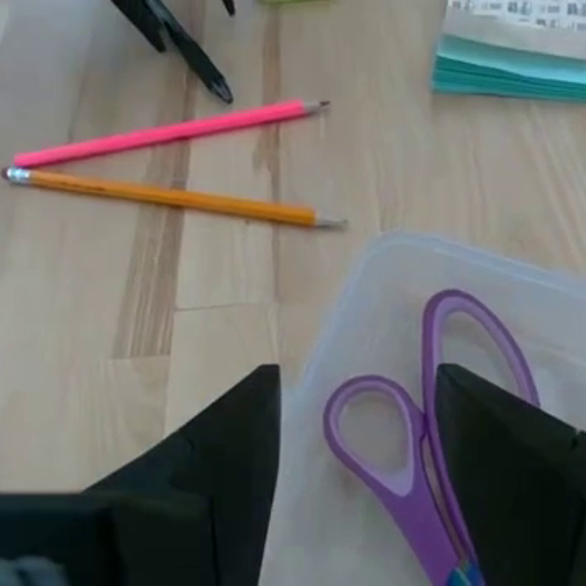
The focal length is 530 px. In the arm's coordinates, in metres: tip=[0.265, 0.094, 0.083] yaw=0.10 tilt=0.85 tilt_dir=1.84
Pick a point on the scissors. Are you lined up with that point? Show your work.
Scissors: pixel (404, 488)
Spot straight below the gripper: (384, 460)
Gap right in the image ≈ 0.006 m
Gap up in the image ≈ -0.010 m
Image right, in the arm's axes = (cos(yaw), sin(yaw)) = (cos(0.10), sin(0.10)) = (0.995, 0.100)
Image up, in the arm's axes = (-sin(yaw), cos(yaw)) = (-0.100, 0.995)
Move = gap right × image right + gap up × image up = 0.006 × (0.995, 0.100) + (-0.010) × (-0.100, 0.995) = (0.007, -0.009) m
Target = tip + move = (0.265, 0.094) + (0.007, -0.009) = (0.272, 0.085) m
Distance to move = √(0.007² + (-0.009)²) = 0.011 m
Lined up (within 0.02 m)? 0.011 < 0.02, so yes
